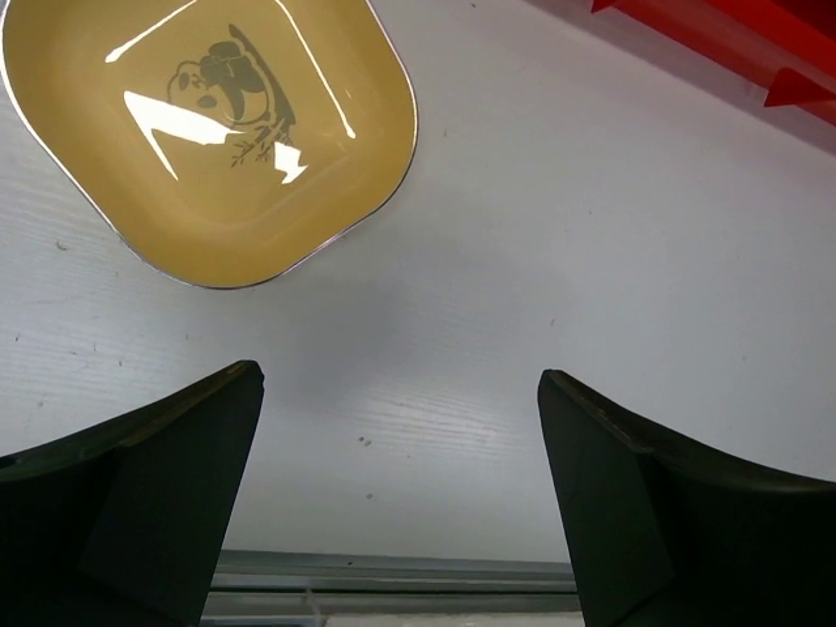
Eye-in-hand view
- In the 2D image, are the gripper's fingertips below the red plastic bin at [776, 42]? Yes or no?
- Yes.
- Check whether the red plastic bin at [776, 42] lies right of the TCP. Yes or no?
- yes
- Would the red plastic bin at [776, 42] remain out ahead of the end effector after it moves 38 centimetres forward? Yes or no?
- no
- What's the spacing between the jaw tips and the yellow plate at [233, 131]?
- 16.1 centimetres from the fingertips.
